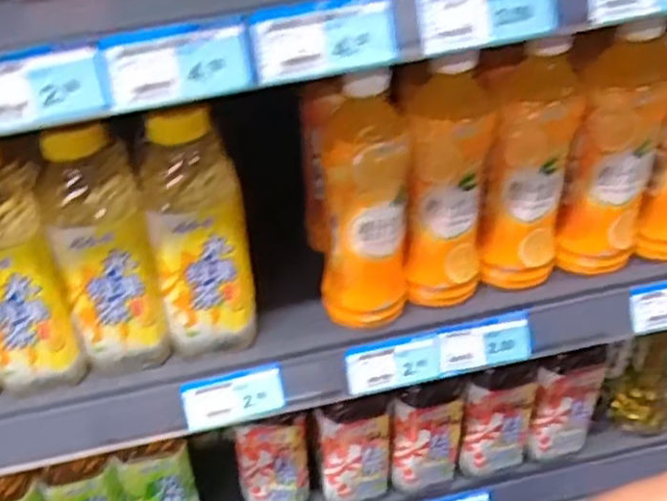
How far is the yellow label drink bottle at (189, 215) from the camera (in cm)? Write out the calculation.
Opposite edges: (174, 108), (221, 348)
Actual size: about 18.4 cm
Size in pixels = sqrt((221 - 174)^2 + (348 - 108)^2) = 245 px
Focal length: about 720 px
Depth = focal length * actual size / size in pixels = 720 * 18.4 / 245 = 54.1 cm
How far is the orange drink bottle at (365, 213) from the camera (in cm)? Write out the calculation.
Opposite edges: (365, 71), (365, 328)
Actual size: about 19.7 cm
Size in pixels = 328 - 71 = 257 px
Depth = focal length * actual size / size in pixels = 720 * 19.7 / 257 = 55.2 cm
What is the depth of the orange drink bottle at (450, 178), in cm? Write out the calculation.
Opposite edges: (450, 55), (451, 306)
Actual size: about 19.4 cm
Size in pixels = sqrt((451 - 450)^2 + (306 - 55)^2) = 251 px
Depth = focal length * actual size / size in pixels = 720 * 19.4 / 251 = 55.6 cm
